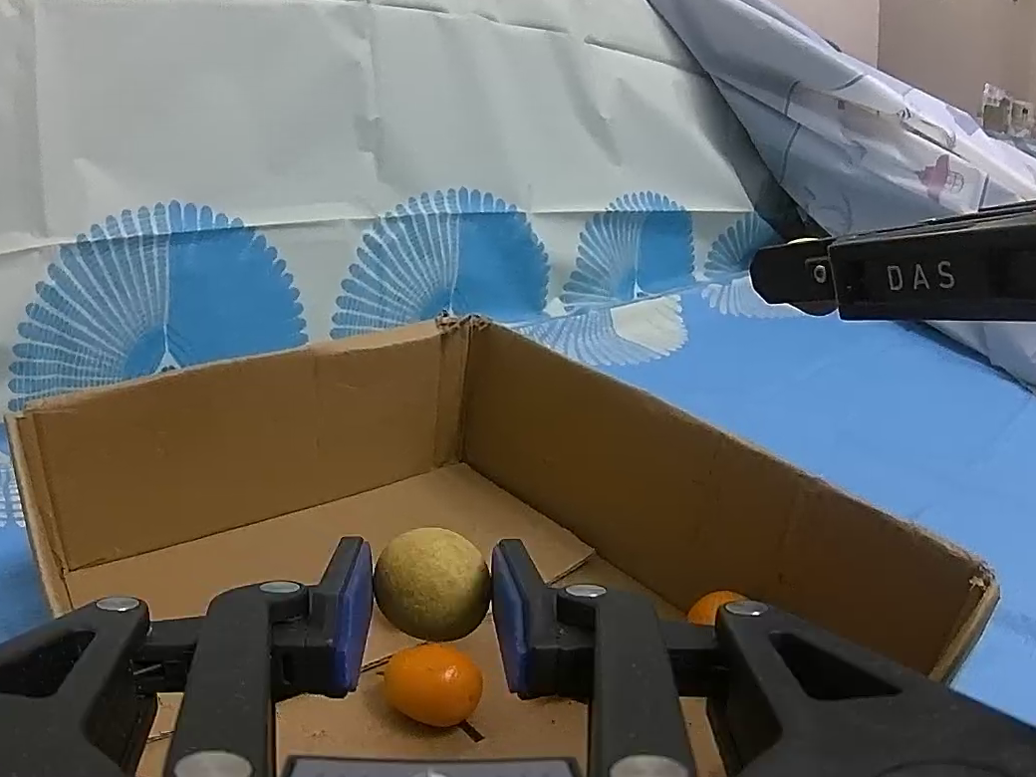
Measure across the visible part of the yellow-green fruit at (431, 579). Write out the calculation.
Physical size ≈ 2.2 cm
Edges: (431, 528), (431, 641)
Size in the image = 641 - 528 = 113 px
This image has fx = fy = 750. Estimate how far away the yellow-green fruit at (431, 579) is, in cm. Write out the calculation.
Depth = focal length × physical size / size in the image = 750 × 2.2 / 113 = 14.6 cm
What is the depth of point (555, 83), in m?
0.812
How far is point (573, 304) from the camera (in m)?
0.875
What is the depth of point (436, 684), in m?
0.291
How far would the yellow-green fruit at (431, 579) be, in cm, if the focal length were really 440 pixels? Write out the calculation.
Depth = focal length × physical size / size in the image = 440 × 2.2 / 113 = 8.6 cm
